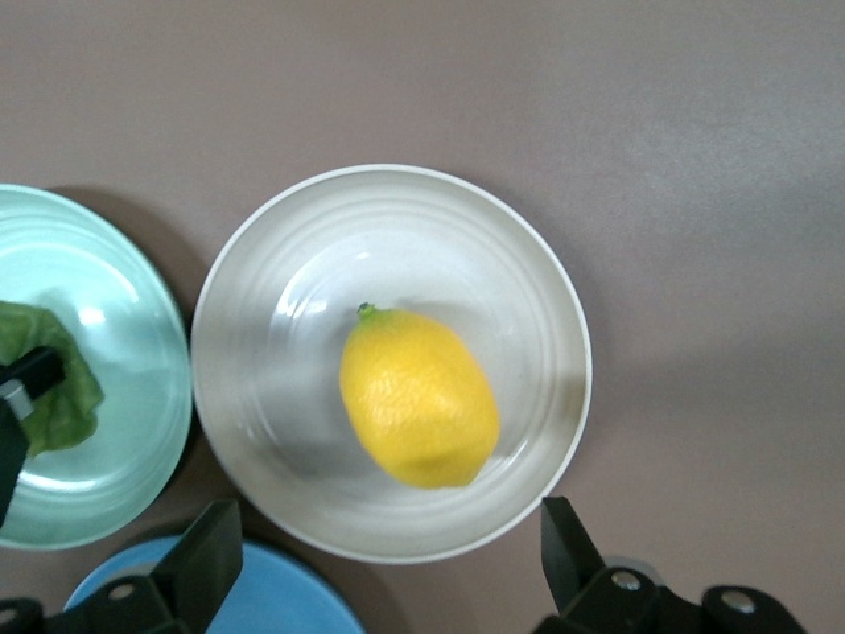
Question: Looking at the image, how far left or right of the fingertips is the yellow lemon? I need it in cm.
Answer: right by 0.9 centimetres

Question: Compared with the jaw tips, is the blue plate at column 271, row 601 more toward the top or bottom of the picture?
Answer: bottom

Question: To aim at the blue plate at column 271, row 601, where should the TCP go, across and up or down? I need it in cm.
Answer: left by 7.6 centimetres, down by 11.4 centimetres

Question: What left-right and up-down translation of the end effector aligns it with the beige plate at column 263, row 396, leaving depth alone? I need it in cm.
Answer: left by 7.6 centimetres, up by 0.5 centimetres

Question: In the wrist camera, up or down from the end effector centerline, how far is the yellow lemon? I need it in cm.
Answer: up by 2.3 centimetres

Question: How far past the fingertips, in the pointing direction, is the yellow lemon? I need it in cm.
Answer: 4.7 centimetres

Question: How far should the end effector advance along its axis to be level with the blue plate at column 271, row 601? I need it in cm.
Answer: 11.2 centimetres

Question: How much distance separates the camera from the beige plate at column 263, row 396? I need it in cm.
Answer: 27.6 centimetres

